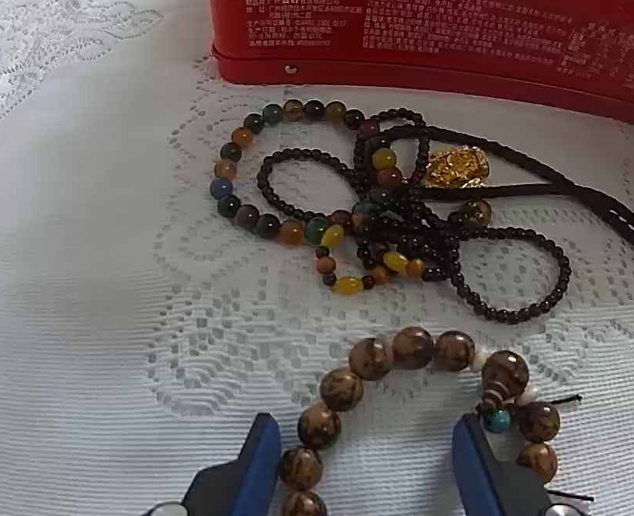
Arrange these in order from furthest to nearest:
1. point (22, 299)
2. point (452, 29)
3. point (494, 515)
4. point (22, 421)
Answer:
point (452, 29) → point (22, 299) → point (22, 421) → point (494, 515)

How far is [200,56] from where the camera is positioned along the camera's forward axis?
204 millimetres

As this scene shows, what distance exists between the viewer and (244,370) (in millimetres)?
128

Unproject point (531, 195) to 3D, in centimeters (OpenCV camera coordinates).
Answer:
(7.5, -2.4, 15.8)

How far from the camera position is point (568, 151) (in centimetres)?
17.5

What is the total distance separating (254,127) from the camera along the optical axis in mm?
173

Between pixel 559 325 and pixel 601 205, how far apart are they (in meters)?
0.054

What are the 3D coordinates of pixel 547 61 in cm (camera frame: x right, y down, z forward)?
(9.2, -8.4, 17.0)

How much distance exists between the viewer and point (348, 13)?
6.38 inches

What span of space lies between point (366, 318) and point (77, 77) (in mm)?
185

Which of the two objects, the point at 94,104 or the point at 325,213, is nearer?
the point at 325,213

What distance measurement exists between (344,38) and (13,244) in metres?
0.146

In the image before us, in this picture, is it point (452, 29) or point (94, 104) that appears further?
point (94, 104)

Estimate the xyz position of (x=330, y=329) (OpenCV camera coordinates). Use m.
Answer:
(0.004, 0.020, 0.134)

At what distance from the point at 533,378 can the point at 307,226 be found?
0.082m

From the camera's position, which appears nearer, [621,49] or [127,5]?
[621,49]

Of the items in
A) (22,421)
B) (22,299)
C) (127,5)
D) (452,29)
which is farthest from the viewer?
(127,5)

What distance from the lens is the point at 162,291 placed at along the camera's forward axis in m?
0.141

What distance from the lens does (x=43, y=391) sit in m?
0.124

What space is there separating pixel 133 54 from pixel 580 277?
21.9 centimetres

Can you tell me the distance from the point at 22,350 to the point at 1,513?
52mm

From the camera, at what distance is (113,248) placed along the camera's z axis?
0.491ft

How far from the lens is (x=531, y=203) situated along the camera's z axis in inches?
6.24
